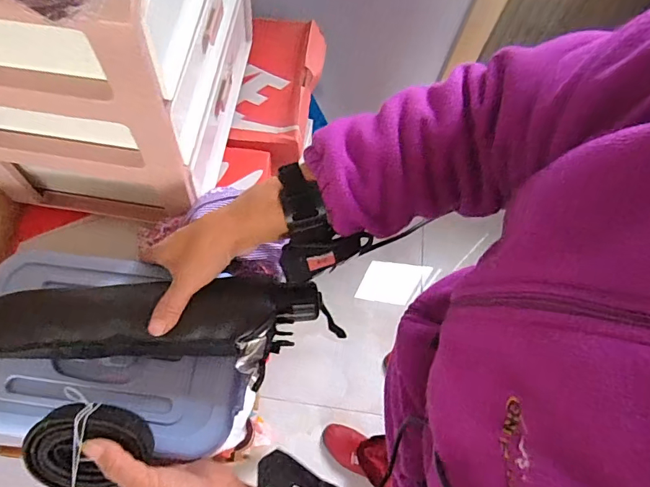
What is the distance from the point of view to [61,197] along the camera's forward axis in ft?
1.77

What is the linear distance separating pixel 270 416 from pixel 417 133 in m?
1.10

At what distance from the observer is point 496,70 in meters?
0.35

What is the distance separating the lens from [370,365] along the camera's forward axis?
4.733 feet

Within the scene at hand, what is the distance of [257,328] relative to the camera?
0.41 meters

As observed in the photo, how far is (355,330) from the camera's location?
147.3 cm

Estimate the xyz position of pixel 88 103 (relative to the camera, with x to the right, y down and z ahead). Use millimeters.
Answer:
(-189, -112, 351)

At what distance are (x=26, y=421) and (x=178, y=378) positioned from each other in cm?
14.9

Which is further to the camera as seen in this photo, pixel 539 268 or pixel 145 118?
pixel 145 118

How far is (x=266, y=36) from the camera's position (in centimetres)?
72.1

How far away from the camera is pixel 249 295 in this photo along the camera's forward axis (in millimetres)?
424

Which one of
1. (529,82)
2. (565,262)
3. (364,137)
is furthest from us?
(364,137)

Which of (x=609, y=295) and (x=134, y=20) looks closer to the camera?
(x=609, y=295)

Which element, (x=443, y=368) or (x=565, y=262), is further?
(x=443, y=368)

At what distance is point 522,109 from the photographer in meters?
0.34

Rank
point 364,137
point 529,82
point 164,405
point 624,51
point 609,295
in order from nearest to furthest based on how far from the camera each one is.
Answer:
point 609,295
point 624,51
point 529,82
point 364,137
point 164,405

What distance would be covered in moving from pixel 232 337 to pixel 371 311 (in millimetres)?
1119

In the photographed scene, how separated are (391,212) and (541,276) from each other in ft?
0.52

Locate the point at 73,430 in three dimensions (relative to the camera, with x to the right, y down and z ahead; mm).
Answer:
(-207, 154, 354)

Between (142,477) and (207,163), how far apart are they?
0.41 meters

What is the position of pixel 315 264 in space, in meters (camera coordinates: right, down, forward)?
(-0.010, 0.019, 0.404)

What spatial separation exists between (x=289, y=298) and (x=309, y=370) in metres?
1.03

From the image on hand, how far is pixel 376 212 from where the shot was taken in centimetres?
38.9
